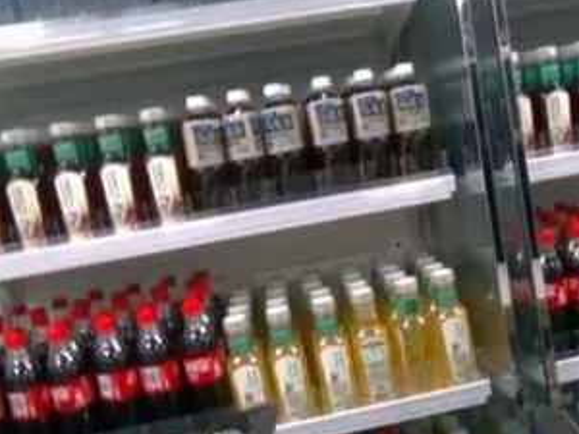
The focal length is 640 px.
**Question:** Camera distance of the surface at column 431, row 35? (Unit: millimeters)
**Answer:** 1053 mm

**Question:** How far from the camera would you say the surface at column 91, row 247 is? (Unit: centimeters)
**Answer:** 104.3 cm

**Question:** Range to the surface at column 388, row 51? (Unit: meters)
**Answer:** 1.248 m

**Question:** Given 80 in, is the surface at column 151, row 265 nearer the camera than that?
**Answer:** yes

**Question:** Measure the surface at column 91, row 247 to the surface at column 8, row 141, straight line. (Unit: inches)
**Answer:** 8.4 in

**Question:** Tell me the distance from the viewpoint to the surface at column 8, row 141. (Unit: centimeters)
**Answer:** 107.4 cm

